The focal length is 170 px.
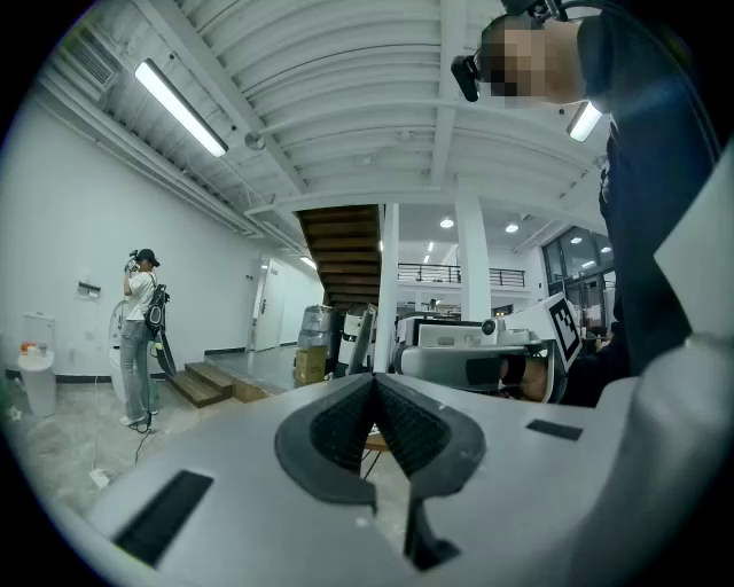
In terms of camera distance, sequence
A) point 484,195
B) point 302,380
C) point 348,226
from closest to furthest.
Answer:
point 484,195, point 302,380, point 348,226

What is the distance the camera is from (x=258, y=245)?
3.291 metres

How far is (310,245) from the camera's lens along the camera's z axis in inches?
114.86

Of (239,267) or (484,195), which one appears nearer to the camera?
(484,195)

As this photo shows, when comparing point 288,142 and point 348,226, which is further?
point 348,226

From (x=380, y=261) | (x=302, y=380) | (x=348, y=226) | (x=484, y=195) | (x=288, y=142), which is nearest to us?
(x=288, y=142)

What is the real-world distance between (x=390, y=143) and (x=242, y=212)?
2509 mm

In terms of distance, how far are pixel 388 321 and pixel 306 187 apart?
2.079 m

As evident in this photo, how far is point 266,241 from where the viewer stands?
3.431 metres

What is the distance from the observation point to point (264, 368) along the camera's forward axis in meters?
2.338

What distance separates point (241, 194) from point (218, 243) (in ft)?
3.044

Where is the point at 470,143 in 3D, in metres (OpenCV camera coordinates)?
(1.012, -1.485, 1.298)

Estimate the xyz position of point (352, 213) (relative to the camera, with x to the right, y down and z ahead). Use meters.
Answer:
(-0.261, -1.109, 2.385)

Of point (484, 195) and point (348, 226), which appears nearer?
point (484, 195)

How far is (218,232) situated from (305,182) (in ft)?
5.838

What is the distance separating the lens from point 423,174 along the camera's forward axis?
1.818 meters

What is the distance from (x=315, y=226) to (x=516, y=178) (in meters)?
2.965

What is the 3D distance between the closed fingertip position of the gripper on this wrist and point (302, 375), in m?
2.423

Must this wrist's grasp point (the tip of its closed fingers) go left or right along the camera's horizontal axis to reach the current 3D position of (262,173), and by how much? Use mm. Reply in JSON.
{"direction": "left", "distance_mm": 1457}

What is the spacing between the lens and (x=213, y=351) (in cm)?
227.5

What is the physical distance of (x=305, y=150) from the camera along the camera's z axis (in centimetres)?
156.9

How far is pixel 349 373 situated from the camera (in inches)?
64.19

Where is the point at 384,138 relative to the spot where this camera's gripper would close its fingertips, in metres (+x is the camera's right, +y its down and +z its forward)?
(0.133, -1.581, 1.298)

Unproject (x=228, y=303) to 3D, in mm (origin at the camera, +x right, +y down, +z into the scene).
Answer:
(-2573, 238, 2634)

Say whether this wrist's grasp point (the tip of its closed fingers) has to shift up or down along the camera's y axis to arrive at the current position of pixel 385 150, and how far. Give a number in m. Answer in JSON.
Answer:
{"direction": "up", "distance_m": 1.545}

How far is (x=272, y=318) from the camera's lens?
3.694 meters

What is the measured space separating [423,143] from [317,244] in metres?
2.215
